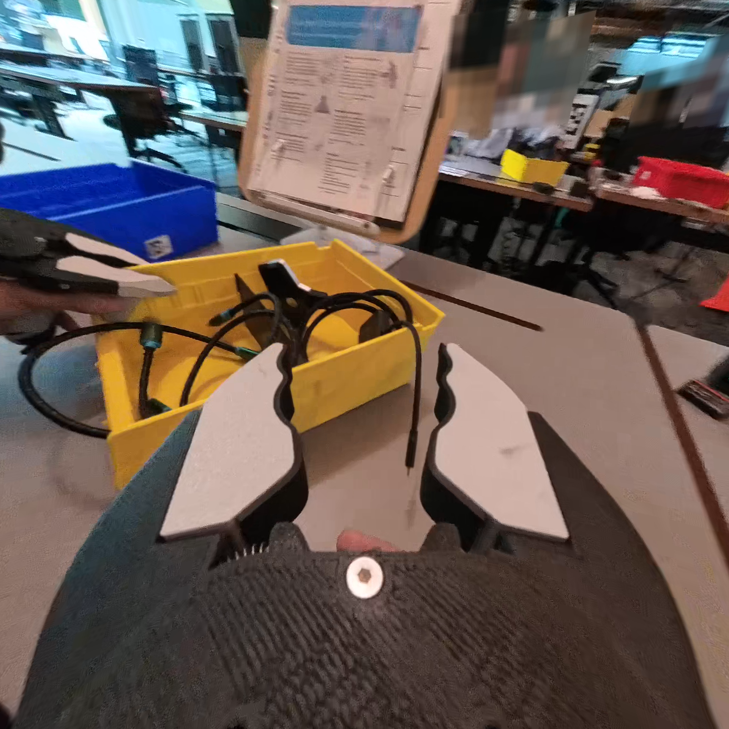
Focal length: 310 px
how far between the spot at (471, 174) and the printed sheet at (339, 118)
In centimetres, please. 132.1 centimetres
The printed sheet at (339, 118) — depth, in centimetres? 47.2 centimetres
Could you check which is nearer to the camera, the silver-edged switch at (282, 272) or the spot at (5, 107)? The silver-edged switch at (282, 272)
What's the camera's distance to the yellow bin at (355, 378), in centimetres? 28.5 centimetres
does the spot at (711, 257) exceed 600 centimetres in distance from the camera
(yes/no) No
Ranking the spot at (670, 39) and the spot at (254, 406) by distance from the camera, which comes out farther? The spot at (670, 39)
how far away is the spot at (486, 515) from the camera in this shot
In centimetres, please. 6.3 centimetres
